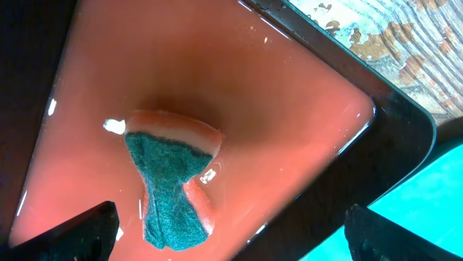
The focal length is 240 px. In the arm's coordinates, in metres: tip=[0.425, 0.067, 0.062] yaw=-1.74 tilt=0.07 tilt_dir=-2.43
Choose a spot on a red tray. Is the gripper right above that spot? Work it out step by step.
Red tray: at (290, 124)
Going straight down, the gripper lands at: (226, 137)
Error right in the image ≈ 0.040 m
Error up in the image ≈ 0.009 m
Image right, in the arm's axes = (cos(yaw), sin(yaw)) = (cos(-1.74), sin(-1.74)) = (-0.168, -0.986)
Image up, in the arm's axes = (-sin(yaw), cos(yaw)) = (0.986, -0.168)
Move = error right × image right + error up × image up = 0.040 × (-0.168, -0.986) + 0.009 × (0.986, -0.168) = (0.002, -0.041) m
Goal = tip + move = (0.425, 0.067) + (0.002, -0.041) = (0.427, 0.026) m
Length of the move = √(0.002² + (-0.041)²) = 0.041 m
Lined up (within 0.02 m)? 0.041 ≥ 0.02, so no
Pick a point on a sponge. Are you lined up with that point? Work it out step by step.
Sponge: at (170, 184)
Going straight down, the gripper lands at: (226, 137)
Error right in the image ≈ -0.033 m
Error up in the image ≈ -0.017 m
Image right, in the arm's axes = (cos(yaw), sin(yaw)) = (cos(-1.74), sin(-1.74)) = (-0.168, -0.986)
Image up, in the arm's axes = (-sin(yaw), cos(yaw)) = (0.986, -0.168)
Move = error right × image right + error up × image up = -0.033 × (-0.168, -0.986) + (-0.017) × (0.986, -0.168) = (-0.011, 0.035) m
Goal = tip + move = (0.425, 0.067) + (-0.011, 0.035) = (0.414, 0.102) m
Length of the move = √((-0.011)² + 0.035²) = 0.037 m
Lined up (within 0.02 m)? 0.037 ≥ 0.02, so no
